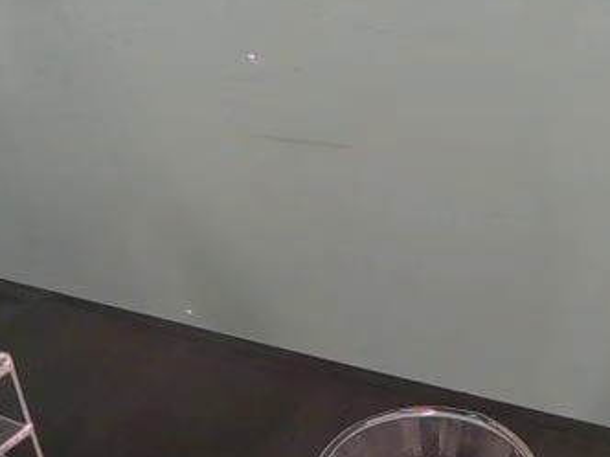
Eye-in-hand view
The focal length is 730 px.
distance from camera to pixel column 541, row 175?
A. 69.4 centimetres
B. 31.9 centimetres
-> A. 69.4 centimetres
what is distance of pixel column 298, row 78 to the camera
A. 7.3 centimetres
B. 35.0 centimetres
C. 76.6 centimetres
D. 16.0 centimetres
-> C. 76.6 centimetres
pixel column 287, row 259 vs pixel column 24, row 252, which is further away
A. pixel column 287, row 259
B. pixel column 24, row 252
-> B. pixel column 24, row 252
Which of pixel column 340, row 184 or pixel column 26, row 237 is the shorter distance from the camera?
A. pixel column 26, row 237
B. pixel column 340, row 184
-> B. pixel column 340, row 184
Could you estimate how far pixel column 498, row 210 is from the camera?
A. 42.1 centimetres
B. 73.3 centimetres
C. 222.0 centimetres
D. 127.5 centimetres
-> B. 73.3 centimetres
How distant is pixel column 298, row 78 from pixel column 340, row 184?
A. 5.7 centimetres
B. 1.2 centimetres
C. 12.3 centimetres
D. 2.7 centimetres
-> C. 12.3 centimetres
